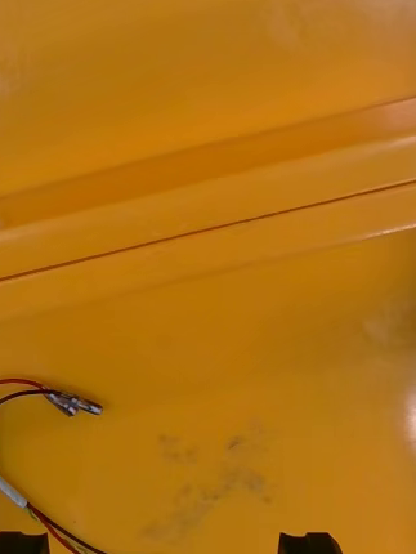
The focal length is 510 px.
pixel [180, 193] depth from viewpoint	16.0 cm.
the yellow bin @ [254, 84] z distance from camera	21.2 cm.
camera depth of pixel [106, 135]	21.2 cm.
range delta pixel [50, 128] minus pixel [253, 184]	4.7 cm.
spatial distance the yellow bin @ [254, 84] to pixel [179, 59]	3.2 cm.
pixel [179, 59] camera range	20.6 cm.
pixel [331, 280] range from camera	24.3 cm.
